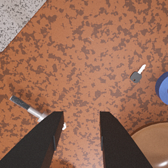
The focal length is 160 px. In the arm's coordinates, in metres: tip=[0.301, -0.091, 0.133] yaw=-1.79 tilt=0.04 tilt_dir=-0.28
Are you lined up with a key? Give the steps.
Key: pixel (137, 75)
Going straight down, the gripper lands at: (87, 73)
Offset right in the image ≈ 0.089 m
Offset up in the image ≈ -0.002 m
Image right, in the arm's axes = (cos(yaw), sin(yaw)) = (cos(-1.79), sin(-1.79)) = (-0.217, -0.976)
Image up, in the arm's axes = (-sin(yaw), cos(yaw)) = (0.976, -0.217)
Move = offset right * image right + offset up * image up = 0.089 * (-0.217, -0.976) + (-0.002) * (0.976, -0.217) = (-0.021, -0.086) m
Target = tip + move = (0.301, -0.091) + (-0.021, -0.086) = (0.280, -0.177) m
Length of the move = sqrt((-0.021)^2 + (-0.086)^2) = 0.089 m
Lined up (within 0.02 m)? 0.089 >= 0.02, so no
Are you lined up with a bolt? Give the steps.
Bolt: pixel (29, 108)
Going straight down, the gripper lands at: (87, 73)
Offset right in the image ≈ -0.106 m
Offset up in the image ≈ -0.064 m
Image right, in the arm's axes = (cos(yaw), sin(yaw)) = (cos(-1.79), sin(-1.79)) = (-0.217, -0.976)
Image up, in the arm's axes = (-sin(yaw), cos(yaw)) = (0.976, -0.217)
Move = offset right * image right + offset up * image up = -0.106 * (-0.217, -0.976) + (-0.064) * (0.976, -0.217) = (-0.039, 0.117) m
Target = tip + move = (0.301, -0.091) + (-0.039, 0.117) = (0.262, 0.026) m
Length of the move = sqrt((-0.039)^2 + 0.117^2) = 0.123 m
Lined up (within 0.02 m)? 0.123 >= 0.02, so no
